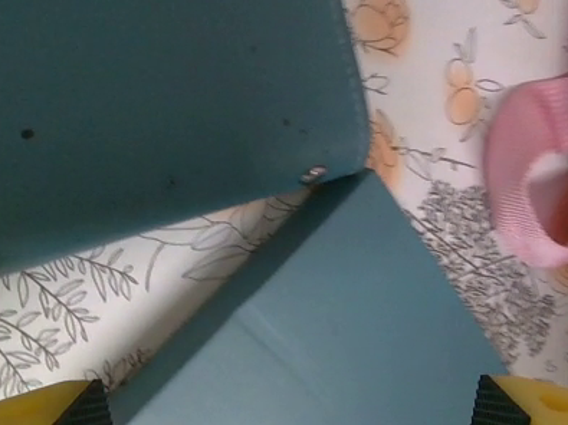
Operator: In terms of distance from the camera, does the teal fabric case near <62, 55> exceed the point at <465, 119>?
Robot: No
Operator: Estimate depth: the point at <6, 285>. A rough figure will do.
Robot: Roughly 12 cm
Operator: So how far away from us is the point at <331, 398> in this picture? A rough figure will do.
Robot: Roughly 15 cm
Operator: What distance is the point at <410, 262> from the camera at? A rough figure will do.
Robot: Roughly 15 cm
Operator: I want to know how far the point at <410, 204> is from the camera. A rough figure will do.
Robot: Roughly 17 cm
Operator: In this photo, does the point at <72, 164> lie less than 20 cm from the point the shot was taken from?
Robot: Yes
